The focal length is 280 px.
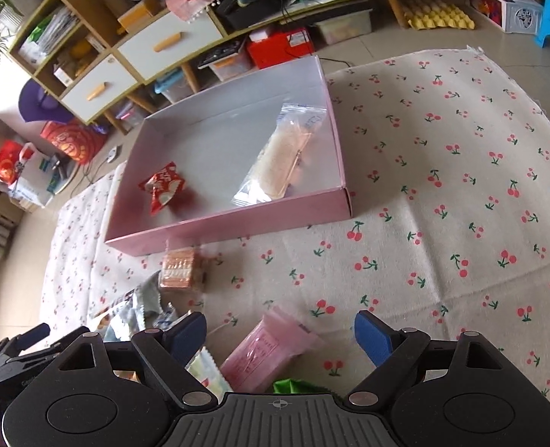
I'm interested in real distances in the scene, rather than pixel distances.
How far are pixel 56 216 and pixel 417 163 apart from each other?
1.734 m

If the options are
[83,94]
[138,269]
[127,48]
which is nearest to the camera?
[138,269]

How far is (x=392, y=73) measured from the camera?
0.287 metres

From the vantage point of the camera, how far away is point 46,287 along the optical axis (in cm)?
38.0

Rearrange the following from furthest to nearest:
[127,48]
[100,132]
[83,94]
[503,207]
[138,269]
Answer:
[100,132]
[83,94]
[127,48]
[138,269]
[503,207]

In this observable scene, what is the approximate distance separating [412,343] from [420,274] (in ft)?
0.406

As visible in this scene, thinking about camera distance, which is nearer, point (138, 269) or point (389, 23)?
point (138, 269)

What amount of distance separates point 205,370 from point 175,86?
1155 millimetres

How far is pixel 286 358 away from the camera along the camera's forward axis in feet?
0.565

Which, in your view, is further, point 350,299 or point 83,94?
point 83,94

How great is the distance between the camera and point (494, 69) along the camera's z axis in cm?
22.5

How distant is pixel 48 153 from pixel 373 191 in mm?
1877

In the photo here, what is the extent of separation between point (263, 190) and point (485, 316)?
207 millimetres

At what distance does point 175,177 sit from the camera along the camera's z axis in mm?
300

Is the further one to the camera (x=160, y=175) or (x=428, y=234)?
(x=160, y=175)

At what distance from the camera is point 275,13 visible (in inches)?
30.16

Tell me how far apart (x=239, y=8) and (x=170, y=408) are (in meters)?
1.020

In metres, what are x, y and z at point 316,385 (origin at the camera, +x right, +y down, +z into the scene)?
(0.028, 0.110, 0.170)

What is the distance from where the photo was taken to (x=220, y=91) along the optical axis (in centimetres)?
32.8

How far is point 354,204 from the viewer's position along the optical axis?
23.1 cm

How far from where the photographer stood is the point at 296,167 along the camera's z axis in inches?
10.63

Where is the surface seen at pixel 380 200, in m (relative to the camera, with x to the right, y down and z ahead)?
(0.087, -0.020, 0.223)

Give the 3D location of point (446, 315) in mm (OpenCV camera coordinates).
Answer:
(119, 61, 163)
